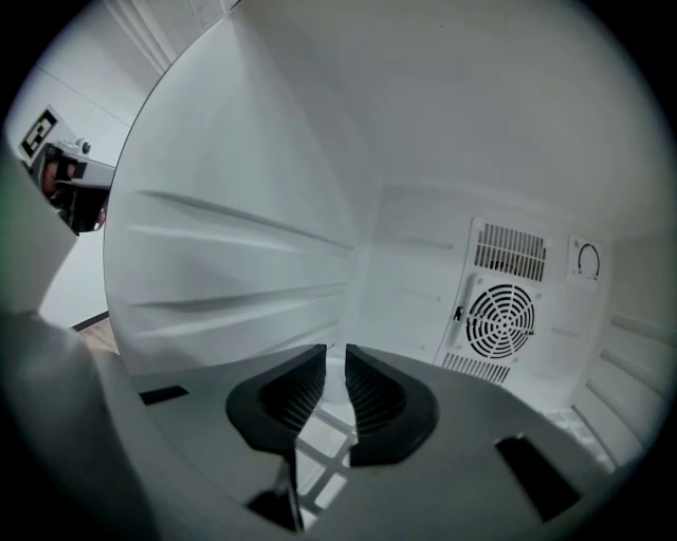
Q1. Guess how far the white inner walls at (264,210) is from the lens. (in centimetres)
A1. The white inner walls at (264,210) sits about 7.7 centimetres away.

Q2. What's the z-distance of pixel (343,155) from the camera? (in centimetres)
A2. About 11.7 centimetres from the camera.

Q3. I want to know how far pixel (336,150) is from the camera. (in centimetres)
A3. 10.9 centimetres from the camera.

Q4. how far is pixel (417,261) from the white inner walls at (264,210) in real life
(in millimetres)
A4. I'd say 157 millimetres.

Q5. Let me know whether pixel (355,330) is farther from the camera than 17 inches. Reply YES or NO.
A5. NO

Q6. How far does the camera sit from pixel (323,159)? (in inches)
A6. That's 4.0 inches.

